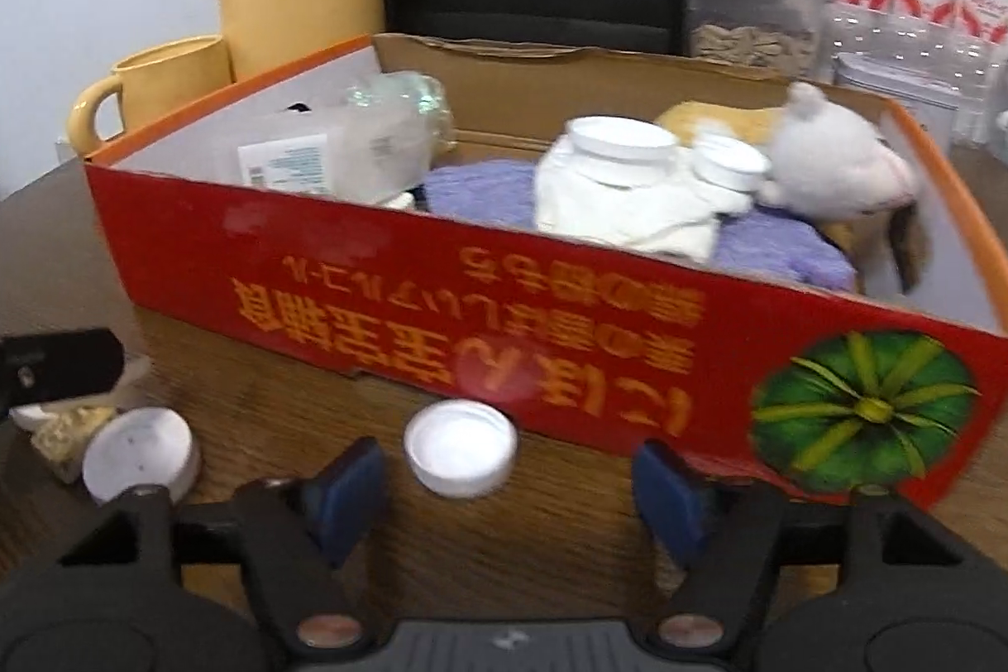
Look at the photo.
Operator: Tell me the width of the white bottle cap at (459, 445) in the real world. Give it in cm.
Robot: Around 3.1 cm
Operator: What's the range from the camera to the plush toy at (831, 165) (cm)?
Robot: Around 20.0 cm
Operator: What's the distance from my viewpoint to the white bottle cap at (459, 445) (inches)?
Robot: Around 6.6 in
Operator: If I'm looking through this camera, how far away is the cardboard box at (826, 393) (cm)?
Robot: Around 13.4 cm
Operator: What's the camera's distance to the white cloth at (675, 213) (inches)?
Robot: Around 7.8 in
